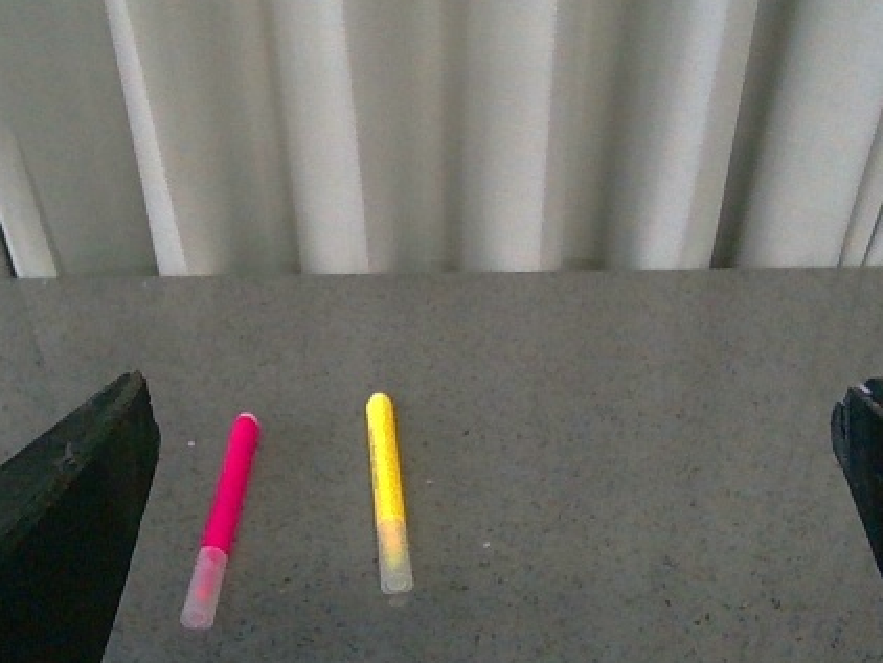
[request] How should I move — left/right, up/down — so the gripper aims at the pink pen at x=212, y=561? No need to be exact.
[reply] left: 110 mm; down: 288 mm
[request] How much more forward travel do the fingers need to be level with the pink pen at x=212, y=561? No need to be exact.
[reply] 196 mm
